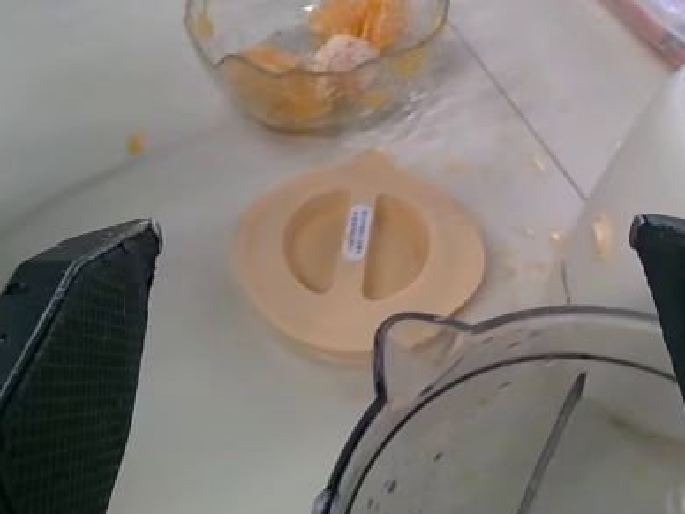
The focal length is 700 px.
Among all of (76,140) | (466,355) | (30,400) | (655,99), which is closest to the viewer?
(30,400)

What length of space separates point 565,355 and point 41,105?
0.416m

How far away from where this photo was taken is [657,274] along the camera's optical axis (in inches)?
3.76

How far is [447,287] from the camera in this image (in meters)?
0.361

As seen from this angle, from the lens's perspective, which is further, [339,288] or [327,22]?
[327,22]

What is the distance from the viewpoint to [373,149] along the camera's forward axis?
42.3cm

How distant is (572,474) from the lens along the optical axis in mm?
218

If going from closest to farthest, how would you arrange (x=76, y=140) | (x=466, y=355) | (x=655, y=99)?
1. (x=466, y=355)
2. (x=655, y=99)
3. (x=76, y=140)

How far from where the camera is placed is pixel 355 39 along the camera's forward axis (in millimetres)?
473

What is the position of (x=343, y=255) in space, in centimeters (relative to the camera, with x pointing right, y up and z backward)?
(0.1, 0.2, -36.3)

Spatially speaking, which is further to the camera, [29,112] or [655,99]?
[29,112]

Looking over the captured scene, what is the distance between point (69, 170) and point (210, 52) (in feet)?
0.405

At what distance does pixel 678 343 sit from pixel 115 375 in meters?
0.071

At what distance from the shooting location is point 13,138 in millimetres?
457

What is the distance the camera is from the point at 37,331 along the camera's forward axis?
2.62 inches

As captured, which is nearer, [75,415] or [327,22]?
[75,415]

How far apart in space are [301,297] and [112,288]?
0.273 metres

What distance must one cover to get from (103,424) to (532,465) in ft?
0.558

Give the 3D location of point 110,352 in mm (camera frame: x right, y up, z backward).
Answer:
(-26, -11, -81)

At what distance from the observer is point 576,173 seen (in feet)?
1.456

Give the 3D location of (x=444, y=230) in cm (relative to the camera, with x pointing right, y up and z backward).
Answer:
(5.6, 1.5, -38.1)

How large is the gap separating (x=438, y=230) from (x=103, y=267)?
310 mm

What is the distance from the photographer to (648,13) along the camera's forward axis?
0.507 m
